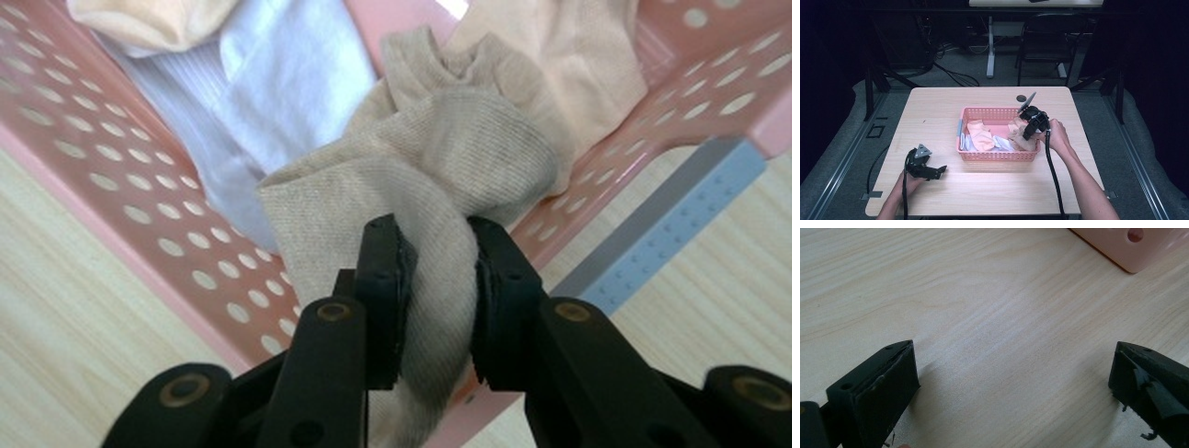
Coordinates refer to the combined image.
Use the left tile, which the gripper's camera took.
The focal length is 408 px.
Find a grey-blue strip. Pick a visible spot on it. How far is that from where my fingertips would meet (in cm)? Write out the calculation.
Where the fingertips would meet: at (427, 247), depth: about 11.2 cm
Grey-blue strip: at (654, 224), depth: about 11.0 cm
Forward = object depth - fingertip depth = 11.0 - 11.2 = -0.2 cm
Right of the fingertips: about 6.2 cm
Down from the fingertips: about -0.6 cm
Distance = sqrt(forward^2 + right^2 + down^2) = sqrt((-0.2)^2 + 6.2^2 + (-0.6)^2) = 6.2 cm
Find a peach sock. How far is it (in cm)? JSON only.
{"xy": [578, 56], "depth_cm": 17.5}
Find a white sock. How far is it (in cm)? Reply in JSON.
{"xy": [281, 56], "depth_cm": 16.8}
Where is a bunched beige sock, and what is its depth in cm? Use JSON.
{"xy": [437, 168], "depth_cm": 11.1}
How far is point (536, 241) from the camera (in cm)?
16.0
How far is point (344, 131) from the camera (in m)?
0.17
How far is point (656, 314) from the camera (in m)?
0.19
